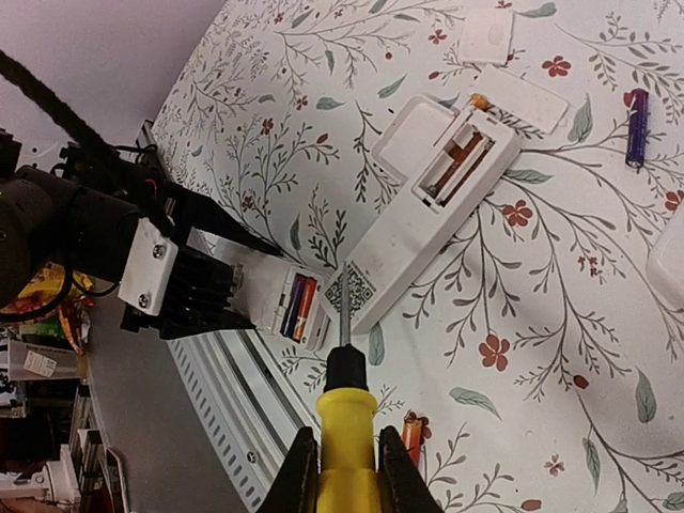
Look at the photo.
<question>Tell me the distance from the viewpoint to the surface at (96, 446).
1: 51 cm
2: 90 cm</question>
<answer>1</answer>
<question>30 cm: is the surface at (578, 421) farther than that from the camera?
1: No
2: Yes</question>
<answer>1</answer>
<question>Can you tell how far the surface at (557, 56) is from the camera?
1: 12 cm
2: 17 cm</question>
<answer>2</answer>
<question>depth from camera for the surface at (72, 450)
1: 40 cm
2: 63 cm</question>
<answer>2</answer>
